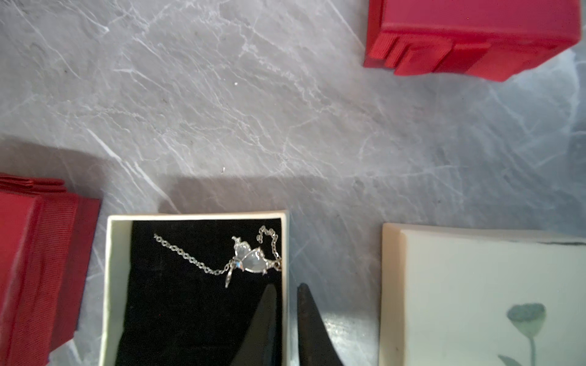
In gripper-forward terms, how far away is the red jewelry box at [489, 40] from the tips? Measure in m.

0.045 m.

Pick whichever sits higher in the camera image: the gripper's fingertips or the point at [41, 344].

The gripper's fingertips.

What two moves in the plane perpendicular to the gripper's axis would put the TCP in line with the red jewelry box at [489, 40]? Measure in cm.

8.9 cm right; 9.9 cm up.

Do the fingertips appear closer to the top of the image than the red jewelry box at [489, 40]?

No.

